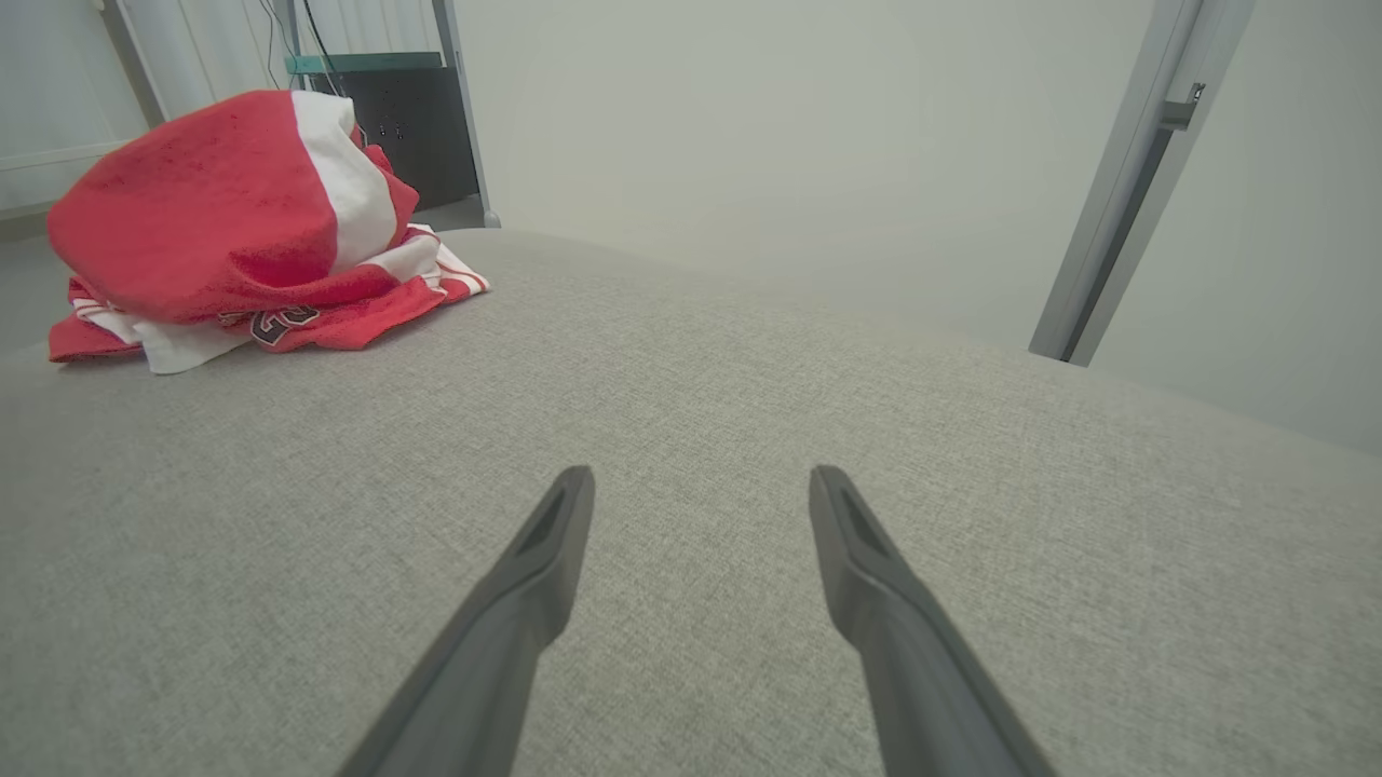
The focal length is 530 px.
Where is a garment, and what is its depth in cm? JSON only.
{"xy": [217, 237], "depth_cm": 25.2}
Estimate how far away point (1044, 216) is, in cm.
51.4
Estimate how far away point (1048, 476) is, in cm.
19.5
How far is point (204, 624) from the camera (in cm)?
14.9
